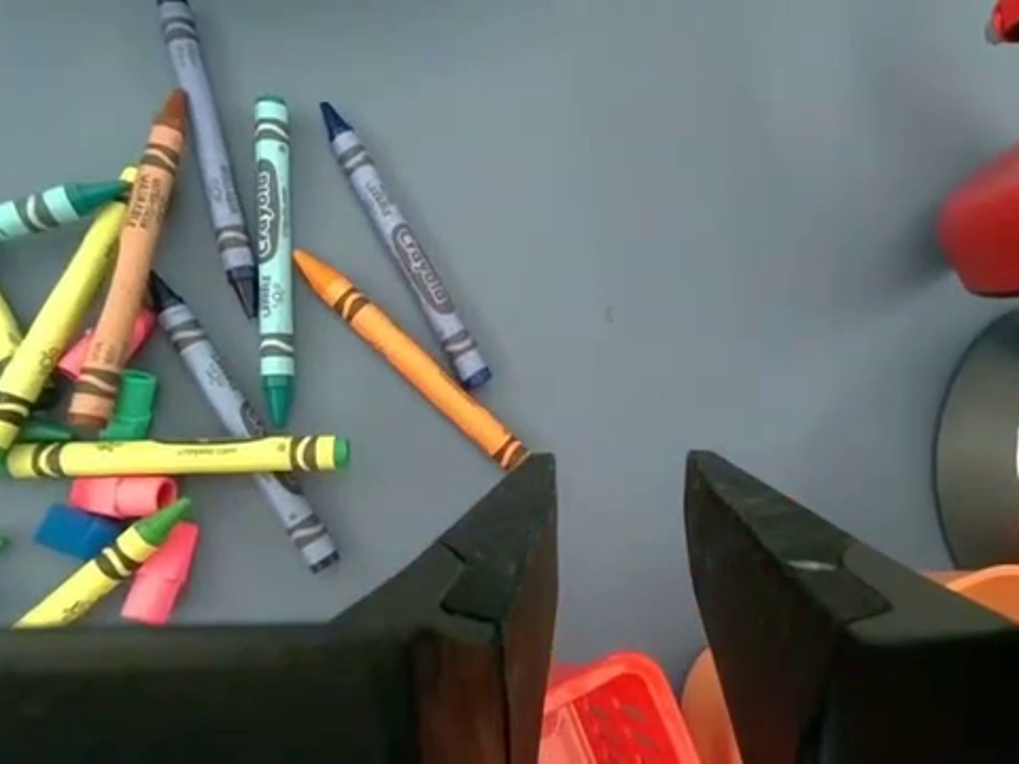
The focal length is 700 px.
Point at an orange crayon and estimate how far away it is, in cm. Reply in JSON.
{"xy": [96, 385], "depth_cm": 16.4}
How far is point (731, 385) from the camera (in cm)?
22.0
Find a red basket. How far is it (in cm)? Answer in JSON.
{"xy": [610, 714], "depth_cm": 17.2}
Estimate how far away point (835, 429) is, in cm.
22.7
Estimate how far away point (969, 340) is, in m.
0.244
